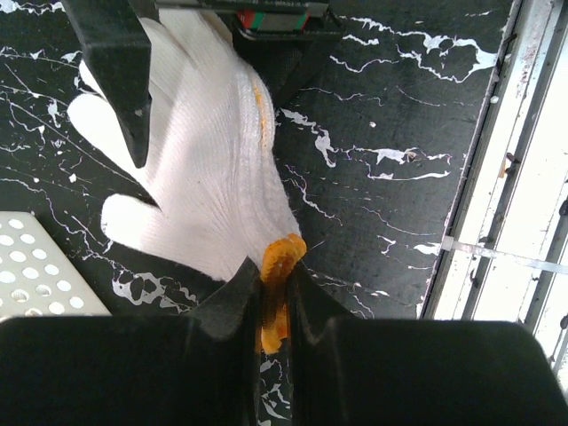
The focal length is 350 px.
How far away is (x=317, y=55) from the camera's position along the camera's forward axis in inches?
6.78

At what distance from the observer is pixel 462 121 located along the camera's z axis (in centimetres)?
18.8

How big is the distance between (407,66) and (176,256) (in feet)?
0.584

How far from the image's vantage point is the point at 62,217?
0.263 metres

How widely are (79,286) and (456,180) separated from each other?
0.254 metres

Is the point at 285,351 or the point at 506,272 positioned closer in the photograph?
the point at 506,272

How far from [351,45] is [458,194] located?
10.5 centimetres

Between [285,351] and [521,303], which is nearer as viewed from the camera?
[521,303]

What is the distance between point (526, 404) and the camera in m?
0.029

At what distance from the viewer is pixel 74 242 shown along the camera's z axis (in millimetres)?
260

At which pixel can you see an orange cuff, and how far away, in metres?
[282, 259], 0.123 metres

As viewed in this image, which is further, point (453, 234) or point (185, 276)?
point (185, 276)

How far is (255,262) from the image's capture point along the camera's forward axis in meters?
0.129

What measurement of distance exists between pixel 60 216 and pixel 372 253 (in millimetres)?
230

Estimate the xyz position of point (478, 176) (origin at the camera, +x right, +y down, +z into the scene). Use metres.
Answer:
(0.109, -0.022, 0.186)

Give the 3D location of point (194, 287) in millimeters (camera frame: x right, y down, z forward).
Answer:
(-55, 48, 234)

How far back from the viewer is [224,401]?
0.054 meters

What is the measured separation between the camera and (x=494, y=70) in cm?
18.3
